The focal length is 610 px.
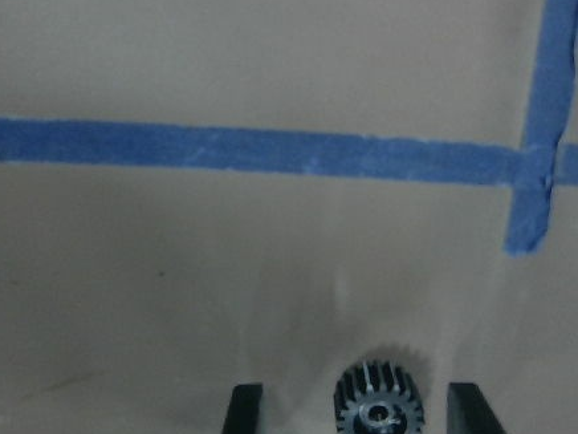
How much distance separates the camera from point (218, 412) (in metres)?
0.162

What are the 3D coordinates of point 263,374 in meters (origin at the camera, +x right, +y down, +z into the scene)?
(-0.007, 0.040, 0.159)

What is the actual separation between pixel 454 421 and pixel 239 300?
60mm

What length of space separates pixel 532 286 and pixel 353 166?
55mm

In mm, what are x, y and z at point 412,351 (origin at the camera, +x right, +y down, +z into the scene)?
(32, 34, 157)

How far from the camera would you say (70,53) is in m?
0.133

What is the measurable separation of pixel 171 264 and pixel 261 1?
0.210ft

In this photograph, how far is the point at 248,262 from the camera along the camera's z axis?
0.149 metres

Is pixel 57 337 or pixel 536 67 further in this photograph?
pixel 57 337

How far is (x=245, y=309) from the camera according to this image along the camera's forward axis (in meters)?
0.153

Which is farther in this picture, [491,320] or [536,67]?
[491,320]

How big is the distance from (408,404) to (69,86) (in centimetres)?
10.9

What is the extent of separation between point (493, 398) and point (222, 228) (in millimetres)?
84

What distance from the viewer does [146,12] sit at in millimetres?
130

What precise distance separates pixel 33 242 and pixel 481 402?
11.1 cm

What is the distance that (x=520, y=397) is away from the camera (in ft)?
0.530

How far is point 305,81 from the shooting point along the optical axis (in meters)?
0.135

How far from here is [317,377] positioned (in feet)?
0.522

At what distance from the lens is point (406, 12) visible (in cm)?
13.0

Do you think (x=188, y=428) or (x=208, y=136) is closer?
(x=208, y=136)

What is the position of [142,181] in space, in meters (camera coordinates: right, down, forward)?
(-0.034, -0.008, 0.142)
